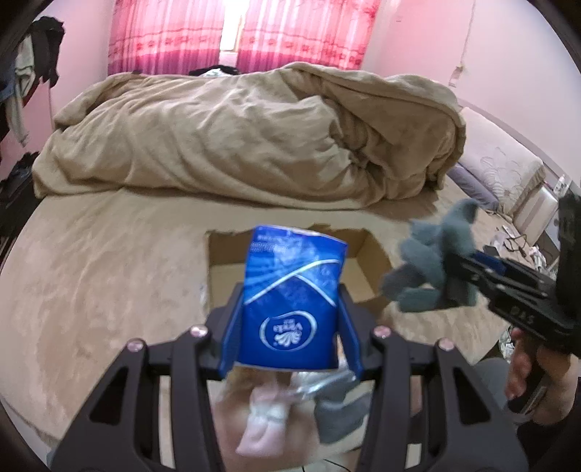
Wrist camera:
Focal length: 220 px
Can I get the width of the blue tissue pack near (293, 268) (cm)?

4.6 centimeters

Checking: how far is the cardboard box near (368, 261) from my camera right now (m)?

0.354 meters

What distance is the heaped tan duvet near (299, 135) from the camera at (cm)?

39.9 centimeters

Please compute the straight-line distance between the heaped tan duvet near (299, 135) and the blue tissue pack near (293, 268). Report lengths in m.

0.358 meters

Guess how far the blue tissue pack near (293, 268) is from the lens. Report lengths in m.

0.107 meters

